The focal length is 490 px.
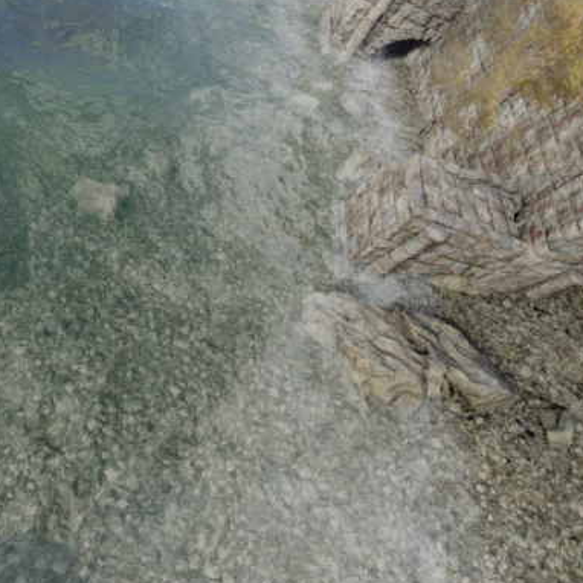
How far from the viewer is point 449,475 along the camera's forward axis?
1169 centimetres

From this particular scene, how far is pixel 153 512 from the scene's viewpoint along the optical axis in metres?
9.27

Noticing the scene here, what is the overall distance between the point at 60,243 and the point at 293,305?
19.2ft

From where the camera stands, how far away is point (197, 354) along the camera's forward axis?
1098cm

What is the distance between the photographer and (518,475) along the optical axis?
1210 centimetres

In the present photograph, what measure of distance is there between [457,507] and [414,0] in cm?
1490

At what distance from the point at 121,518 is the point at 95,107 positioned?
10605 millimetres

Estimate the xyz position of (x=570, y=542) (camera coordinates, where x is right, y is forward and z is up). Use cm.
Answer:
(582, 1172, -526)

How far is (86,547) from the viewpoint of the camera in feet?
28.2

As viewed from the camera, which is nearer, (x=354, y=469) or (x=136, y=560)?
(x=136, y=560)

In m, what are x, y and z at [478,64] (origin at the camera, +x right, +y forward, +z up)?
(5.70, 15.33, 7.10)

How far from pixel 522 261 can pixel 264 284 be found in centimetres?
630

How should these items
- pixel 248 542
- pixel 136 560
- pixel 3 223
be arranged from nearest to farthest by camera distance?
pixel 136 560 < pixel 248 542 < pixel 3 223

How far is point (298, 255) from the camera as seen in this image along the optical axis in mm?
13246

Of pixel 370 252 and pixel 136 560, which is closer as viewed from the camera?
pixel 136 560

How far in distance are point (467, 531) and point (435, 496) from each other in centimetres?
87

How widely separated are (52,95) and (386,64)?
1213cm

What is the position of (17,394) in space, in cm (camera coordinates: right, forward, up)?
(-531, 906, -196)

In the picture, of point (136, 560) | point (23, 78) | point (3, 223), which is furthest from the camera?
point (23, 78)

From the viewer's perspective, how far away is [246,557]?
378 inches

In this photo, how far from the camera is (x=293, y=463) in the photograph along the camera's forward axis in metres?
10.7

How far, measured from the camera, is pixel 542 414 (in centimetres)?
1274

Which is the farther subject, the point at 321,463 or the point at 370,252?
the point at 370,252
